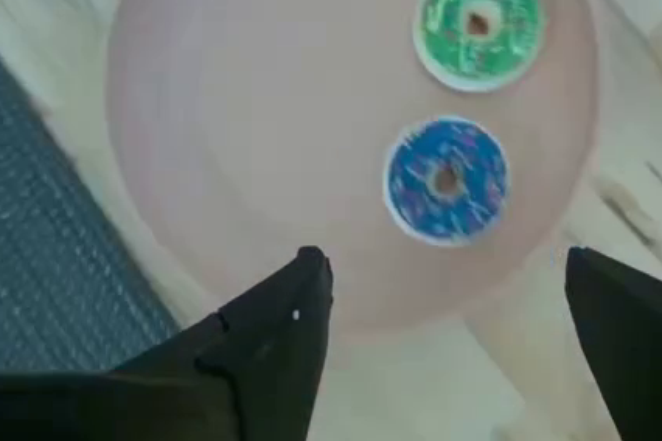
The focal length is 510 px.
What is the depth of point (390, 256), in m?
0.205
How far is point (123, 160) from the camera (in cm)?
20.1
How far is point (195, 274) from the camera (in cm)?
19.8
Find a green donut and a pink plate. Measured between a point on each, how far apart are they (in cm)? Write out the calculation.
Green donut: pixel (482, 19), depth ≈ 18.8 cm
Pink plate: pixel (271, 84), depth ≈ 21.3 cm
Offset across the image ≈ 8.7 cm
Depth offset = 21.3 - 18.8 = 2.5 cm
Straight-line distance = √(offset across the image² + depth offset²) = √(8.7² + 2.5²) = 9.1 cm
